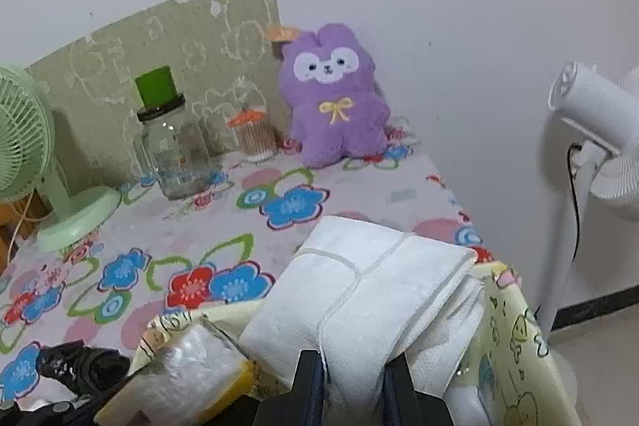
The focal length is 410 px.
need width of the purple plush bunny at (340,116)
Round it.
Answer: The span of the purple plush bunny at (340,116) from edge to edge is 5 inches.
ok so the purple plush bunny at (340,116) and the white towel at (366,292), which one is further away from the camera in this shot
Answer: Between the purple plush bunny at (340,116) and the white towel at (366,292), the greater distance from the camera belongs to the purple plush bunny.
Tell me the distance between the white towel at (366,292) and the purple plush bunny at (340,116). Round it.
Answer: The distance from the white towel at (366,292) to the purple plush bunny at (340,116) is 17 inches.
